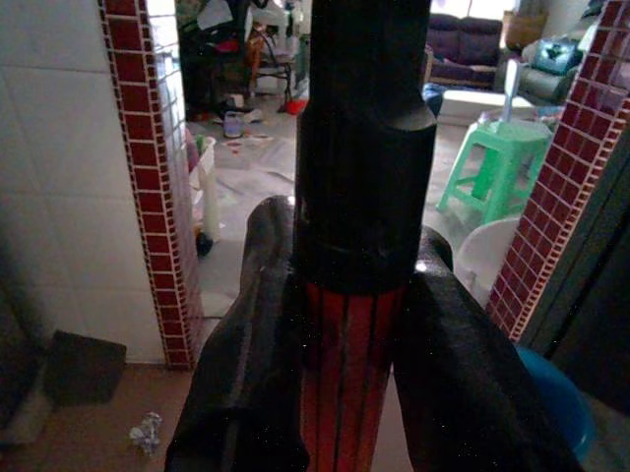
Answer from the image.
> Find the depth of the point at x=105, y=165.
72.8 cm
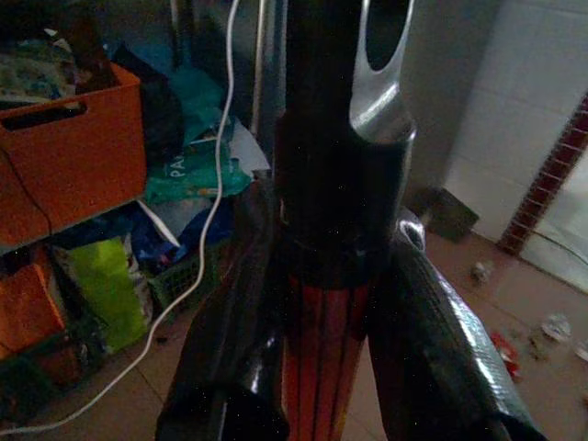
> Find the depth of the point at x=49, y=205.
61.9 cm
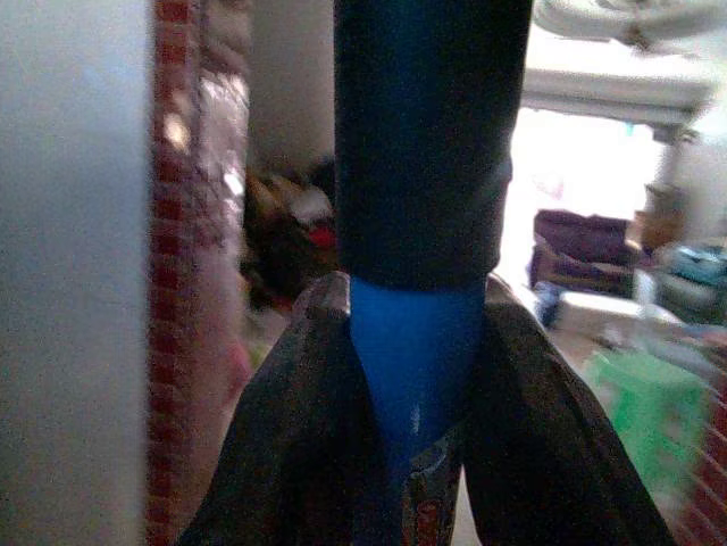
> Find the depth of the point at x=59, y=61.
59.4 cm
